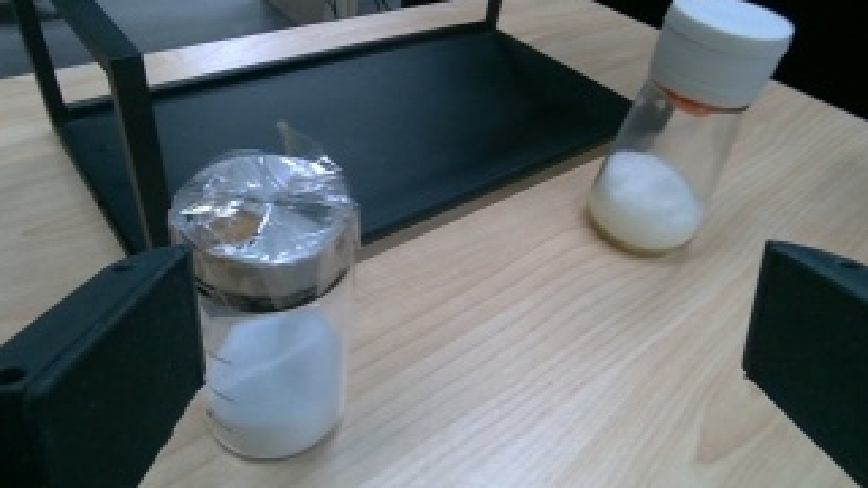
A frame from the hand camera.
If things can only be pushed rightward in the camera's view, which of the bottle at pixel (x=722, y=42) or the silver lid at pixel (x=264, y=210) should be pushed to widen the gap between them? -> the bottle
If the arm was aimed at the silver lid but stopped at the bottle at pixel (x=722, y=42), on which side of its target did it miss, right or left? -> right
Would the bottle at pixel (x=722, y=42) need a longer hook than the silver lid to pull it in to the camera? -> yes
